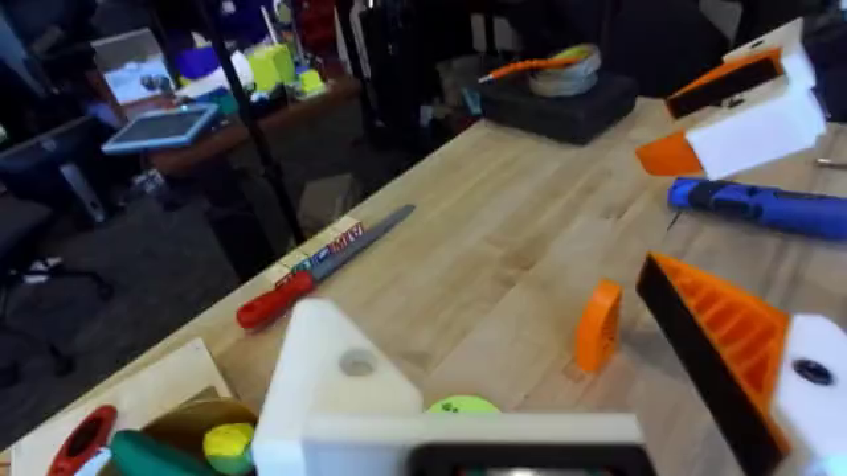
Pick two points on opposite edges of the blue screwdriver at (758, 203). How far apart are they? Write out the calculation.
Actual size ≈ 4.4 cm
Endpoints: (756, 223), (761, 186)
Size in the image = √((761 - 756)² + (223 - 186)²) = 37 px
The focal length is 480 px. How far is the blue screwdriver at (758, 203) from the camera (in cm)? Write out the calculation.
Distance from the camera = focal length · actual size / size in the image = 480 · 4.4 / 37 = 57.1 cm
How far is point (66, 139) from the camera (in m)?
2.55
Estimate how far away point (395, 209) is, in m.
0.75
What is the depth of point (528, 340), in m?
0.51
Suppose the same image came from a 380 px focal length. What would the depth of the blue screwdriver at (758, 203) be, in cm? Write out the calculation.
Distance from the camera = focal length · actual size / size in the image = 380 · 4.4 / 37 = 45.2 cm
